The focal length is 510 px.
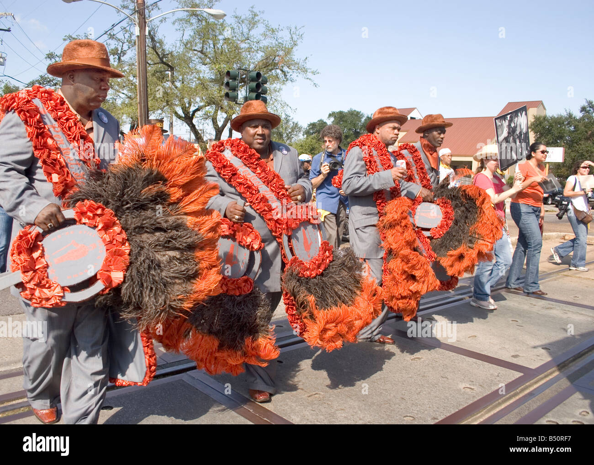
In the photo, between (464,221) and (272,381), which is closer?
(272,381)

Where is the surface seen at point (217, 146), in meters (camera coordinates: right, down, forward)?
(-0.57, -0.62, 3.67)

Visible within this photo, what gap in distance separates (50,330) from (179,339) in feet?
2.59

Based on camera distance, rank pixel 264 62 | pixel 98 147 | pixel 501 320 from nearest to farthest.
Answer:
pixel 98 147 < pixel 501 320 < pixel 264 62

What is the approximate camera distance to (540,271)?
893 cm

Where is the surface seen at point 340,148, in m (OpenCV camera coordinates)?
(0.63, -1.21, 7.37)

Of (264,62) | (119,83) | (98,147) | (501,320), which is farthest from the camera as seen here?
(264,62)

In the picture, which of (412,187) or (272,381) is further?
(412,187)

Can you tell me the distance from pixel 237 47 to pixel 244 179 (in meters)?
26.7

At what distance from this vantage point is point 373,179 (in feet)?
14.6

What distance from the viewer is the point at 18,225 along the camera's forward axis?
9.21 feet

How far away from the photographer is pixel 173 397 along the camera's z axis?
3.58 m

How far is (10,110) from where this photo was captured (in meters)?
2.78

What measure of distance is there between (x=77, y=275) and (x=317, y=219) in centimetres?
182

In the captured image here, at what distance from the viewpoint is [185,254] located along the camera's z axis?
2.60 metres

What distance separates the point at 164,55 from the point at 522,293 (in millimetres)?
25683

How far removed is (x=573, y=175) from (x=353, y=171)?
6185mm

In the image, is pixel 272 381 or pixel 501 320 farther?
pixel 501 320

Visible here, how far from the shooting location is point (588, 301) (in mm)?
6914

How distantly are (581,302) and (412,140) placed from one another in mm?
43973

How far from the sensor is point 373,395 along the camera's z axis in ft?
12.4

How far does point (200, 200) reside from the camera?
110 inches

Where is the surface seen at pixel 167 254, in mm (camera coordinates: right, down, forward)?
(-652, 111, 2553)
